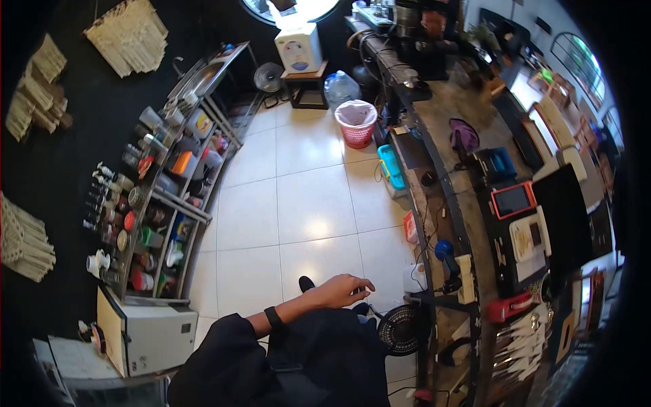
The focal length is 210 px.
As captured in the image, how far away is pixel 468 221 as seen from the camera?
0.528m

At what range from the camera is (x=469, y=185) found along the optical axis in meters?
0.566

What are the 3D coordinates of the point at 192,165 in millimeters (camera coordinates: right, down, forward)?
(-1017, -327, 1539)

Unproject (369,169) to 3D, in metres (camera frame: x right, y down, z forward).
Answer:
(0.490, -0.288, 1.715)

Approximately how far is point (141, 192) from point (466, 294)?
1.845 metres

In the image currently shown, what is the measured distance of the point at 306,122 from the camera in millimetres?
2141

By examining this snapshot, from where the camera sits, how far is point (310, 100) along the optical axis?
221.5cm

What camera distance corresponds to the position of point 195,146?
1606mm

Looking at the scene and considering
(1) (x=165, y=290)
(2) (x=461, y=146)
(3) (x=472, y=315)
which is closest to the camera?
(3) (x=472, y=315)

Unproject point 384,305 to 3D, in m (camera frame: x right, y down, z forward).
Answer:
(0.524, 0.737, 1.315)

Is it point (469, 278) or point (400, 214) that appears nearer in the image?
point (469, 278)

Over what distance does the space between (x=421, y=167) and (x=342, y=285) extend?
1.005 metres

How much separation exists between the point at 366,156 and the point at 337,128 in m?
0.472

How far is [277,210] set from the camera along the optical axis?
1781mm

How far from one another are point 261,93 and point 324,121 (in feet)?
3.312

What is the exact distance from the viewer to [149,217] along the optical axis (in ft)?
4.294

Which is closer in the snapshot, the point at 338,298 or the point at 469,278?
the point at 338,298

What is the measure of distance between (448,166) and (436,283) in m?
0.625

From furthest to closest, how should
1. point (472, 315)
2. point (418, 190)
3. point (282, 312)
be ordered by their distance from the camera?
1. point (418, 190)
2. point (472, 315)
3. point (282, 312)

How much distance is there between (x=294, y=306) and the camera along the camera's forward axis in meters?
0.398

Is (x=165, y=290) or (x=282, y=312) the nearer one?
(x=282, y=312)

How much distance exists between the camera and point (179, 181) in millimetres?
1468

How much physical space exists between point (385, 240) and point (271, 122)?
5.667ft
